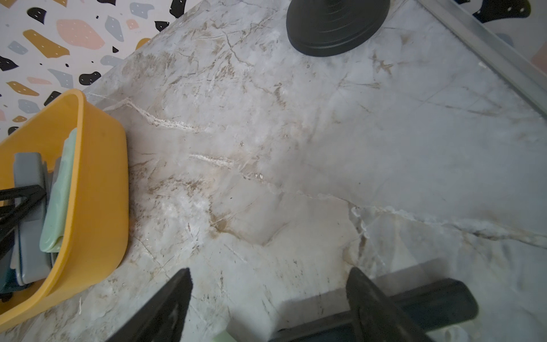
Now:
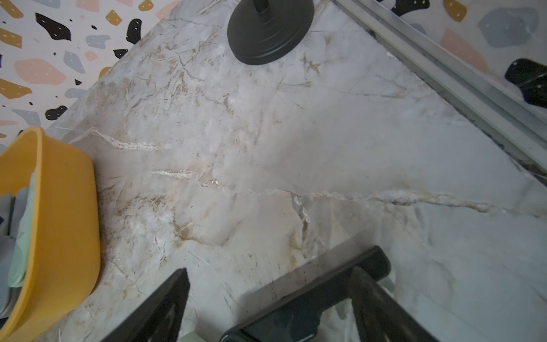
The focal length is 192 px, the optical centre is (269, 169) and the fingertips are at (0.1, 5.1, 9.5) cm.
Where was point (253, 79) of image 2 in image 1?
[311, 72]
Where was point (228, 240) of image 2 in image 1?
[270, 240]
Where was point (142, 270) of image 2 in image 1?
[171, 255]
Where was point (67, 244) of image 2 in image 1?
[100, 217]
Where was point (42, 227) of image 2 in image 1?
[79, 196]
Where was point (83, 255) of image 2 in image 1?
[113, 230]
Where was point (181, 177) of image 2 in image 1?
[221, 165]
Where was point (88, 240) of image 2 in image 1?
[118, 214]
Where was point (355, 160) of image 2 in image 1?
[429, 178]
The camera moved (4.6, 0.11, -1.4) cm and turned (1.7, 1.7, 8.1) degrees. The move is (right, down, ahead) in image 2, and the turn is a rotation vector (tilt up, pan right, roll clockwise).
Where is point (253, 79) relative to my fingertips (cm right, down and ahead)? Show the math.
In image 1: (311, 72)
Lens distortion: small
Without the rotation = (311, 72) rotated by (-1.7, -1.7, -8.1) degrees = (291, 75)
Shift in x = 291 − 253 = 38 px
Pixels from centre = 291 − 269 = 22 px
Depth = (focal length × move right − pixels from centre × move ahead) ÷ shift = (192 × 4.6 − 22 × (-1.4)) ÷ 38 = (883.2 − (-30.8)) ÷ 38 = 914 ÷ 38 = 24.1 cm
Right of the camera ≈ -2.0 cm
Down from the camera ≈ -10.6 cm
Offset = (right, down, depth) − fingertips = (-2.0, -10.6, 24.1) − (0.1, 5.1, 9.5) = (-2.1, -15.7, 14.6) cm
If I closed now, would that point be between the fingertips? no
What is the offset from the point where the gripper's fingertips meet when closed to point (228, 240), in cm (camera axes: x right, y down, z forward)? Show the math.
In image 1: (270, 240)
Lens distortion: small
Without the rotation = (270, 240) rotated by (-1.7, -1.7, -8.1) degrees = (275, 246)
Shift in x = 275 − 228 = 47 px
Pixels from centre = 275 − 269 = 6 px
Depth = (focal length × move right − pixels from centre × move ahead) ÷ shift = (192 × 4.6 − 6 × (-1.4)) ÷ 47 = (883.2 − (-8.4)) ÷ 47 = 891.6 ÷ 47 = 19.0 cm
Right of the camera ≈ -4.1 cm
Down from the camera ≈ 6.5 cm
Offset = (right, down, depth) − fingertips = (-4.1, 6.5, 19.0) − (0.1, 5.1, 9.5) = (-4.2, 1.4, 9.5) cm
If I closed now, would that point be between the fingertips? no
